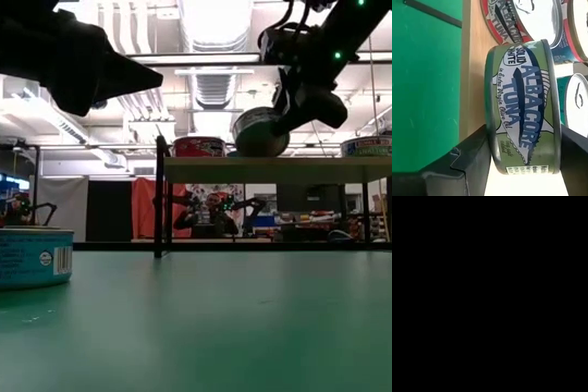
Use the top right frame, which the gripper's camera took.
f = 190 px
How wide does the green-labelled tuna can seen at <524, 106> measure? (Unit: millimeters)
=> Around 35 mm across.
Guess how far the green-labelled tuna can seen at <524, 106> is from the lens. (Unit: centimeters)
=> About 8.8 cm from the camera.
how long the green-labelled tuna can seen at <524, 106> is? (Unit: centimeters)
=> Around 6.9 cm, longest side.
